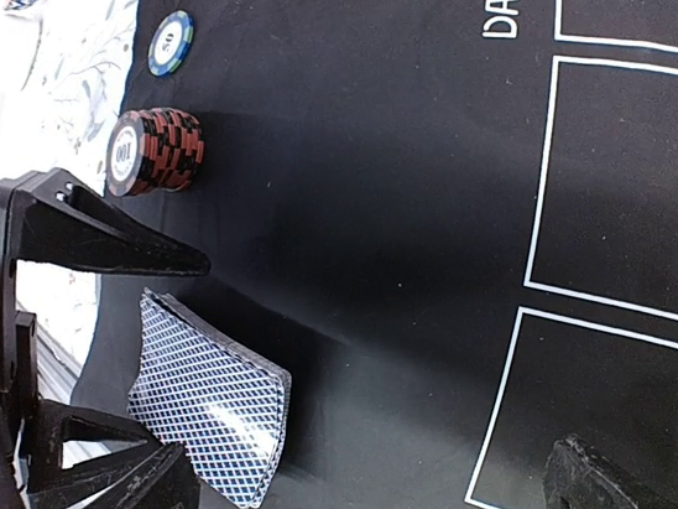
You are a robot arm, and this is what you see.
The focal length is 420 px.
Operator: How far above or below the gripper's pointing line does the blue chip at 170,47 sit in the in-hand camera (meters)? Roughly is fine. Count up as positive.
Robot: 0.11
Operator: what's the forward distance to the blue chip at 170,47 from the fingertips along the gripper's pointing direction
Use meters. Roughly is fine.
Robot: 0.17
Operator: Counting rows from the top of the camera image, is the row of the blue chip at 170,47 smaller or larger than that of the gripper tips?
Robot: smaller
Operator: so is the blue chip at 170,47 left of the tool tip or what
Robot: yes
